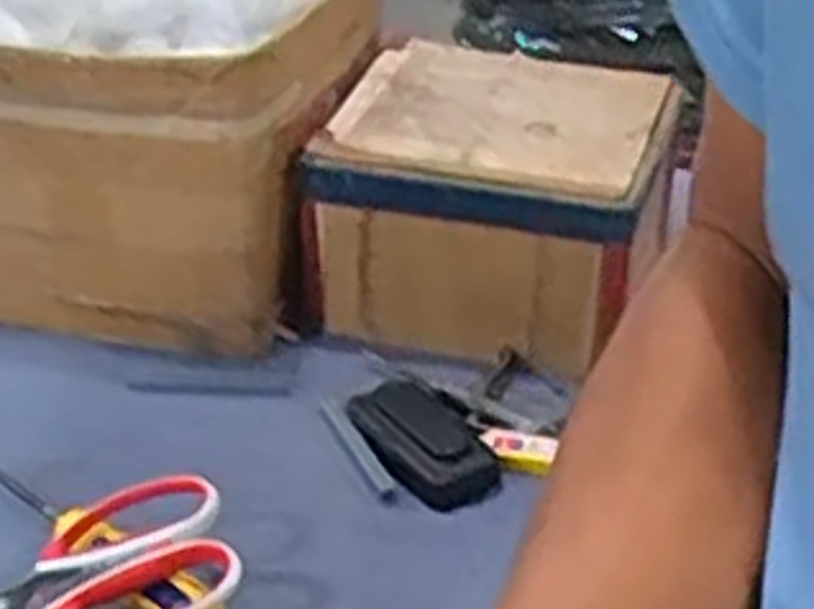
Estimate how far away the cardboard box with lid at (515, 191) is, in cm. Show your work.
Edges: (303, 181), (663, 235)
True size ~ 24.6 cm
Size in pixels = sqrt((663 - 303)**2 + (235 - 181)**2) = 364 px
Focal length ~ 1500 px
Distance = focal length * true size / size in pixels = 1500 * 24.6 / 364 = 101.4 cm
